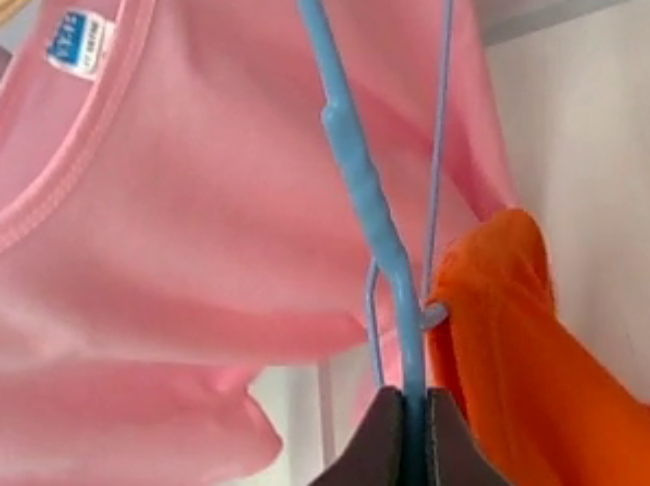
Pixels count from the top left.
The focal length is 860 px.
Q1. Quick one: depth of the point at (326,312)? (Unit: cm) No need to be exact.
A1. 49 cm

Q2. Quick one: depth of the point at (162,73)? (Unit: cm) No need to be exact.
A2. 36 cm

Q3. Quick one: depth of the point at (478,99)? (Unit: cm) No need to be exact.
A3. 53 cm

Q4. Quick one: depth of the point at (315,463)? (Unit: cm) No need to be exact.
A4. 65 cm

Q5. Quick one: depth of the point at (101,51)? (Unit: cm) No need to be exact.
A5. 36 cm

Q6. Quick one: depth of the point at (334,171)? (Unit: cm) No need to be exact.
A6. 45 cm

